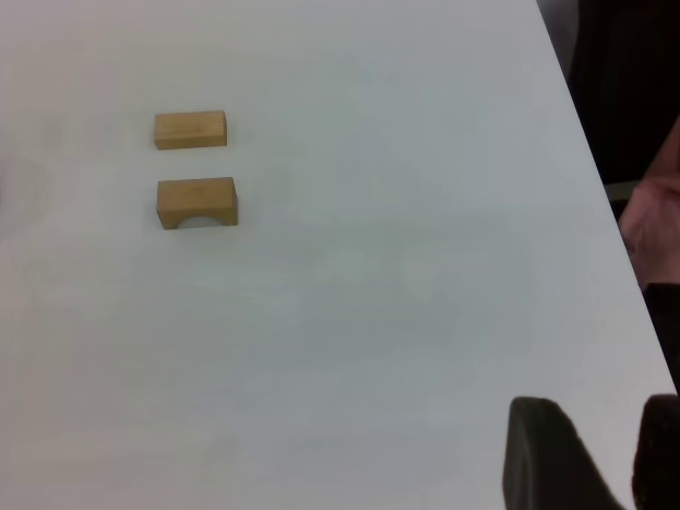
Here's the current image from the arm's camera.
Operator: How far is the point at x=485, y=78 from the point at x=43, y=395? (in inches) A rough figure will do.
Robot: 18 in
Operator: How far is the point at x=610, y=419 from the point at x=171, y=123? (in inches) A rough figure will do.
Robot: 17 in
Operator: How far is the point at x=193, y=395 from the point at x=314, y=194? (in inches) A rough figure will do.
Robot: 8 in
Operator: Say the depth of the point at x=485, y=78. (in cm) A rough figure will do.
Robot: 64 cm
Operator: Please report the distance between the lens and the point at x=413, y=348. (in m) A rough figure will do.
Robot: 0.50 m
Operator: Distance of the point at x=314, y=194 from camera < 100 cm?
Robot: Yes
